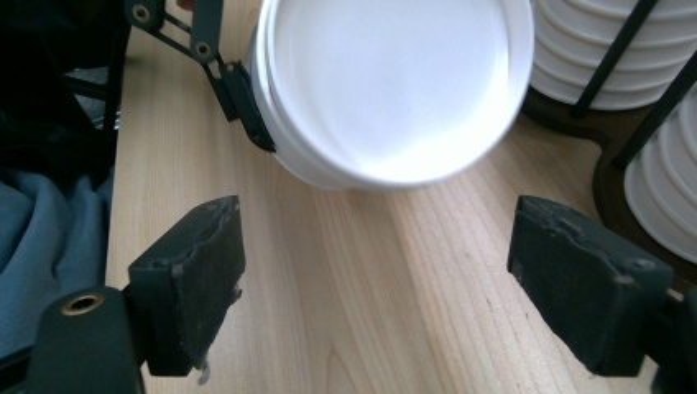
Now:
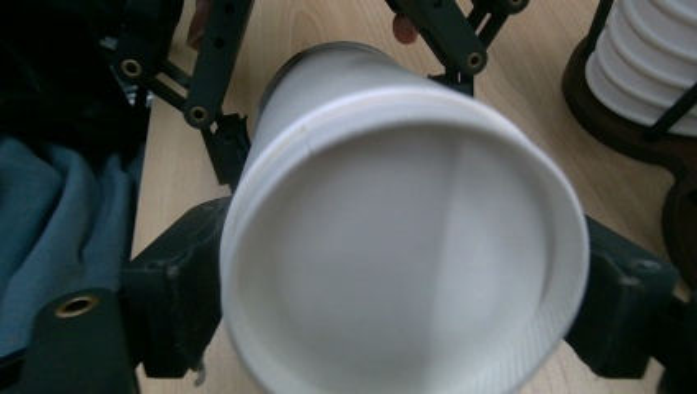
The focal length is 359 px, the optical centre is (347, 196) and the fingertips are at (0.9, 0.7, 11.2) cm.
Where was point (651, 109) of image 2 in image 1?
[573, 88]
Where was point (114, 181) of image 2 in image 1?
[84, 201]
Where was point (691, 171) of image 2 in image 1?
[612, 141]
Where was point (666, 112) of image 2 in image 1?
[585, 90]
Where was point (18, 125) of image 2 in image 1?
out of view
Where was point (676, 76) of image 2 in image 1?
[587, 58]
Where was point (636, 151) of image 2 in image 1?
[567, 128]
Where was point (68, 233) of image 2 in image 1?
[40, 251]
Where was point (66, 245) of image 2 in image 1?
[39, 262]
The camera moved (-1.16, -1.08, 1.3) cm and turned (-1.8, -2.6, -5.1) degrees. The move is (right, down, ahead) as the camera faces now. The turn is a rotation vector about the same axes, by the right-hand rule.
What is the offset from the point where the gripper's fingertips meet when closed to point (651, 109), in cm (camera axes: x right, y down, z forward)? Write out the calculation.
Same point in image 1: (573, 88)
Lens distortion: small
With the camera's turn undone = (573, 88) rotated by (1.8, 2.6, 5.1) degrees = (608, 94)
Parallax in x = 608 − 651 = -43 px
Pixels from centre = 608 − 347 = 261 px
Depth = (focal length × move right − pixels from centre × move ahead) / parallax = (359 × (-1.16) − 261 × 1.3) / (-43) = (-416.44 − 339.3) / (-43) = -755.74 / (-43) = 17.6 cm
Right of the camera ≈ 15.1 cm
Down from the camera ≈ -4.4 cm
Offset = (right, down, depth) − fingertips = (15.1, -4.4, 17.6) − (0.9, 0.7, 11.2) = (14.2, -5.1, 6.4) cm
Would the fingertips close on that exact spot? no
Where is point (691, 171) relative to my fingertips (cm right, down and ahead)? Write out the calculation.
Same point in image 1: (612, 141)
Lens distortion: small
With the camera's turn undone = (612, 141) rotated by (1.8, 2.6, 5.1) degrees = (644, 153)
Parallax in x = 644 − 691 = -47 px
Pixels from centre = 644 − 347 = 297 px
Depth = (focal length × move right − pixels from centre × move ahead) / parallax = (359 × (-1.16) − 297 × 1.3) / (-47) = (-416.44 − 386.1) / (-47) = -802.54 / (-47) = 17.1 cm
Right of the camera = (x − centre x) × depth / focal length = (691 − 347) × 17.1 / 359 = 16.4 cm
Down from the camera = (y − centre y) × depth / focal length = (171 − 196) × 17.1 / 359 = -1.2 cm
Offset = (right, down, depth) − fingertips = (16.4, -1.2, 17.1) − (0.9, 0.7, 11.2) = (15.5, -1.9, 5.9) cm
Would the fingertips close on that exact spot? no
